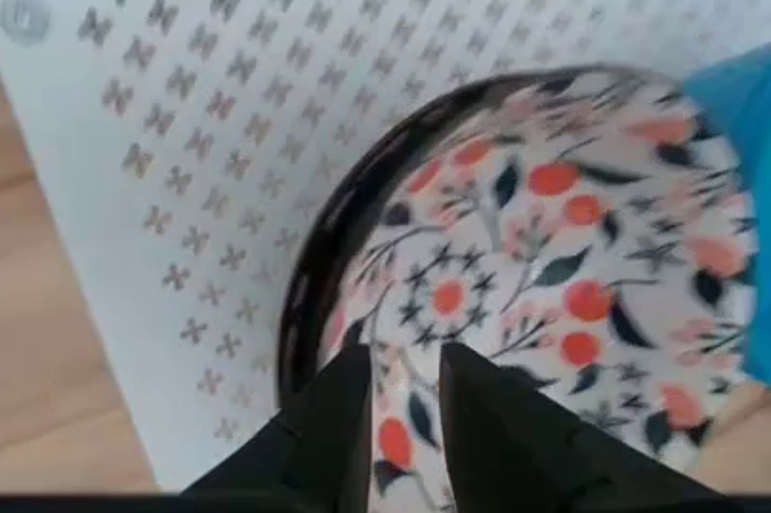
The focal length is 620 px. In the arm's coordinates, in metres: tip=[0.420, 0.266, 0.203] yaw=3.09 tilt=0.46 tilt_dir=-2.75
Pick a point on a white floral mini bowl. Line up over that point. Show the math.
White floral mini bowl: pixel (552, 243)
Going straight down, the gripper lands at: (277, 296)
Error right in the image ~ 0.066 m
Error up in the image ~ 0.016 m
Image right, in the arm's axes = (cos(yaw), sin(yaw)) = (cos(3.09), sin(3.09)) = (-0.999, 0.052)
Image up, in the arm's axes = (-sin(yaw), cos(yaw)) = (-0.052, -0.999)
Move = error right * image right + error up * image up = 0.066 * (-0.999, 0.052) + 0.016 * (-0.052, -0.999) = (-0.067, -0.013) m
New position = tip + move = (0.420, 0.266) + (-0.067, -0.013) = (0.353, 0.253) m
Length of the move = sqrt((-0.067)**2 + (-0.013)**2) = 0.068 m
Lined up before the move (within 0.02 m)? 0.068 >= 0.02, so no
